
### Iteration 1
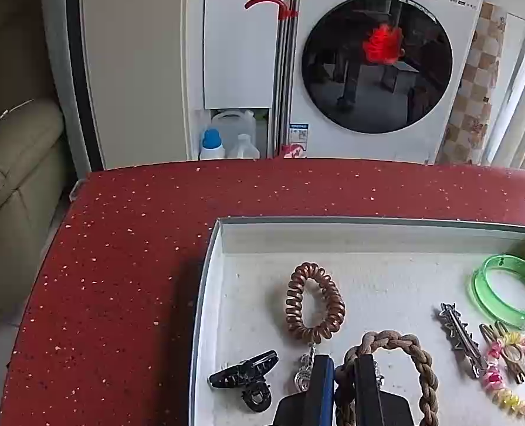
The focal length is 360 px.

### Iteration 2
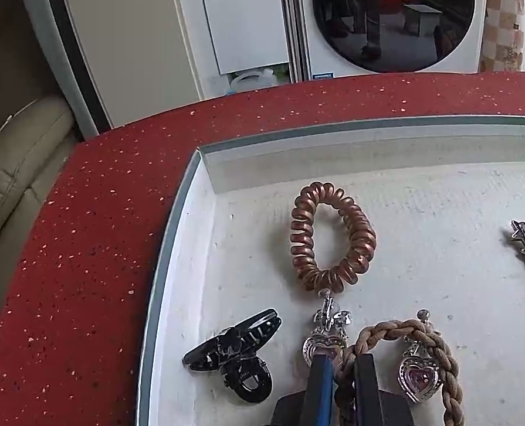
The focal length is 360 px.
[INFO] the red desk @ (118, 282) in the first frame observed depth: 0.276 metres
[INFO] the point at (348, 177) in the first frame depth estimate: 0.386 metres
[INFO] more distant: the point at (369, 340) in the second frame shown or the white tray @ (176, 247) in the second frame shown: the white tray @ (176, 247) in the second frame shown
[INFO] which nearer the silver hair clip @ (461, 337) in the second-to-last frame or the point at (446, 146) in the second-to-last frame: the silver hair clip @ (461, 337) in the second-to-last frame
